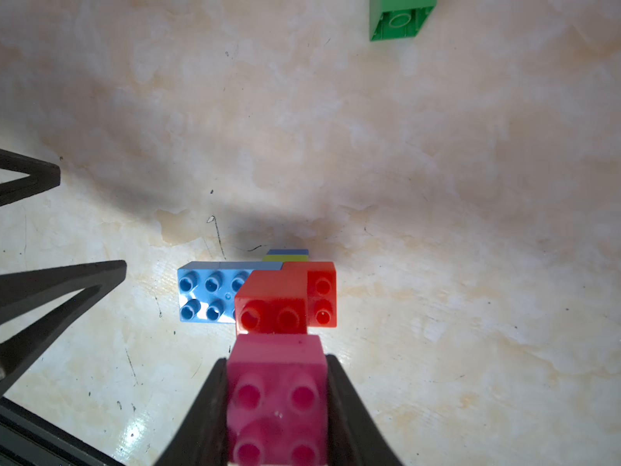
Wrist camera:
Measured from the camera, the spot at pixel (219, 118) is 7.8 inches away.
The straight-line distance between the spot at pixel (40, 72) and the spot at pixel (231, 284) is 9.7 inches.
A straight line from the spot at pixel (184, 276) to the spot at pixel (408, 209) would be 6.4 inches long.
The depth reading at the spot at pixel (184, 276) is 5.8 inches.
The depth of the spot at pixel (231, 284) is 5.8 inches.
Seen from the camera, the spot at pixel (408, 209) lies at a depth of 8.1 inches.
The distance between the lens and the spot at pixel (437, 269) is 8.3 inches.
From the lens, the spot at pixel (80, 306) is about 5.1 inches away.
